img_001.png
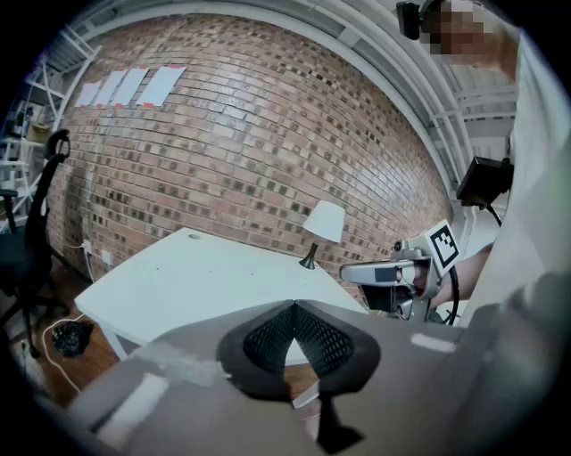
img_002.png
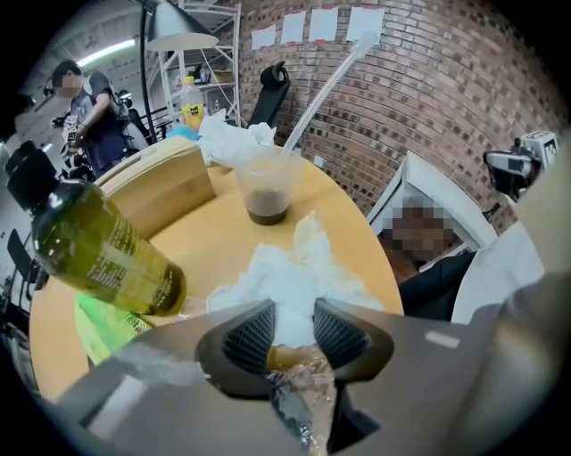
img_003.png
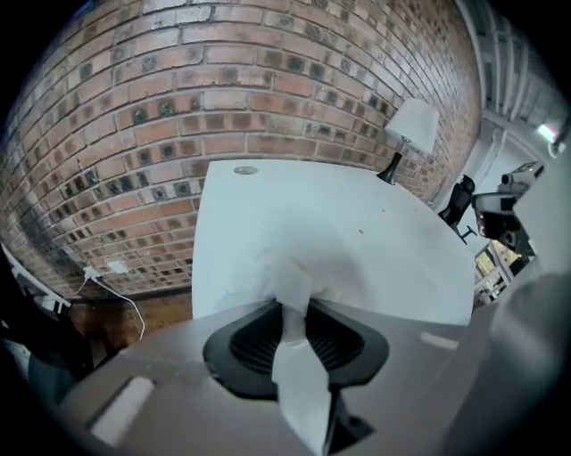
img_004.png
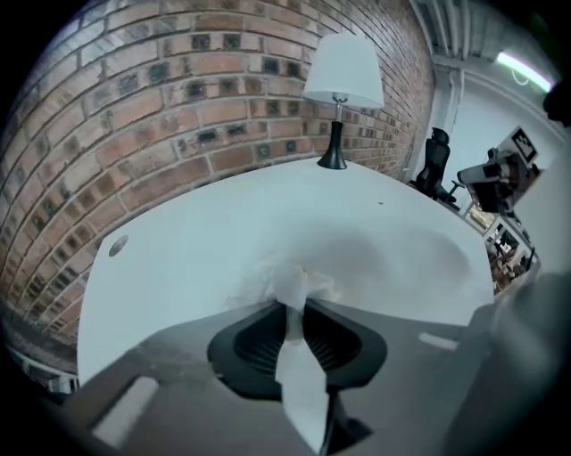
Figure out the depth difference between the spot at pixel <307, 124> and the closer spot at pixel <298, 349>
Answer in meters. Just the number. 0.270
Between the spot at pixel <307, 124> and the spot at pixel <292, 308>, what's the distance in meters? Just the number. 0.499
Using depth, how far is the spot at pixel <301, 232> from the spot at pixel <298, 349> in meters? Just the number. 0.134
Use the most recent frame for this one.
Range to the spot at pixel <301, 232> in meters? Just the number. 0.179
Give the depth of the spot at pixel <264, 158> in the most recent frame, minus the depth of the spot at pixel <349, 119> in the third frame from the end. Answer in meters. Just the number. -0.393
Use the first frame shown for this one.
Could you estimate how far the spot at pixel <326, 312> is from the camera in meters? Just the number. 0.084
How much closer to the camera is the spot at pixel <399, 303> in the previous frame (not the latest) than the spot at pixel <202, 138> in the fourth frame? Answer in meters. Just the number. 0.115
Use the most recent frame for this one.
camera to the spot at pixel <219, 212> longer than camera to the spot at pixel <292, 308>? Yes.
